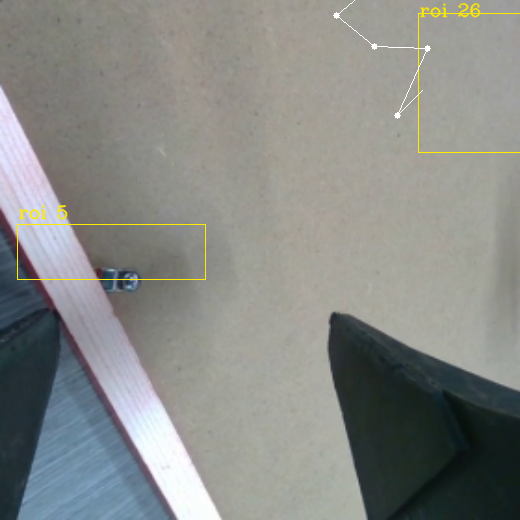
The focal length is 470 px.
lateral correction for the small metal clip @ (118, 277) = left
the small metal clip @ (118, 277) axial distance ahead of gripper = 0.016 metres
